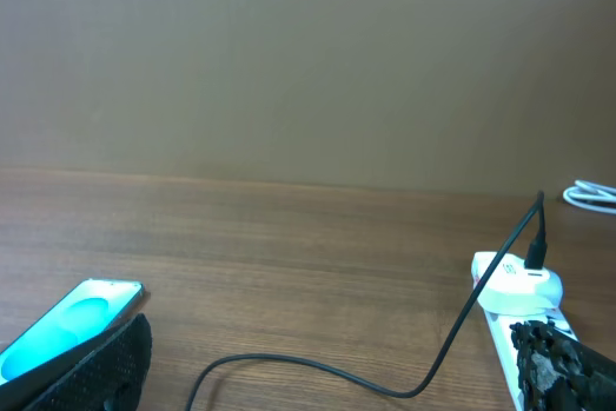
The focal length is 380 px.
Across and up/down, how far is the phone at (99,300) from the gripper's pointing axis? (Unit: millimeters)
left 225mm, down 167mm
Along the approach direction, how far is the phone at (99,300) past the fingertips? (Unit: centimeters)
roughly 21.3cm
